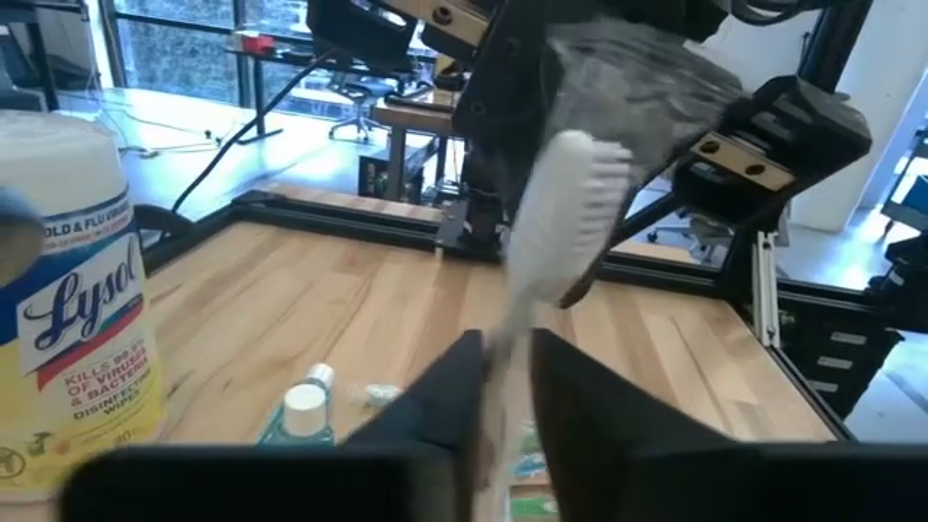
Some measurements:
1. Would swinging the camera left bring the white cap near (x=305, y=398) closer to the middle of the image?
1. yes
2. no
1. yes
2. Is there more horizontal room between the white cap near (x=305, y=398) and the left edge of the photo than between it and the right edge?
1. yes
2. no
2. no
